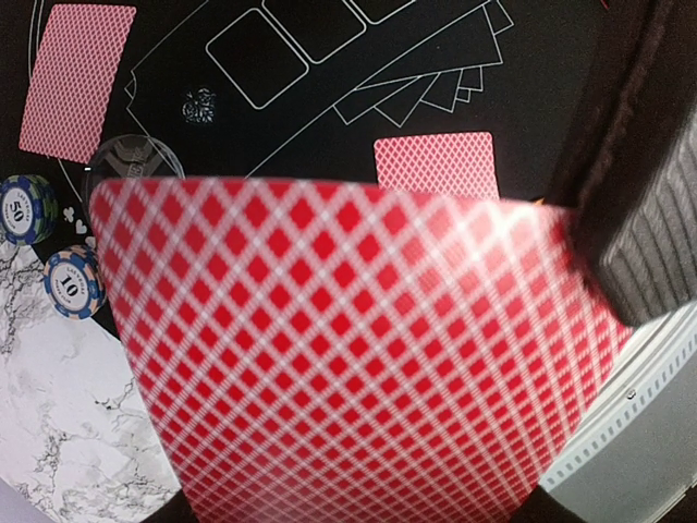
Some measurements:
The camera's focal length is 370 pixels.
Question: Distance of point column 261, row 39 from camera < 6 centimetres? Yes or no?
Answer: no

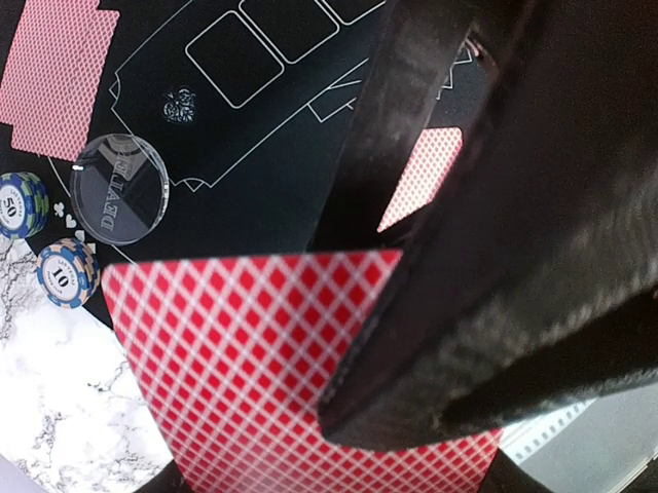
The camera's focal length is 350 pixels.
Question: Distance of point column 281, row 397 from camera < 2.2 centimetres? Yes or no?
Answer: no

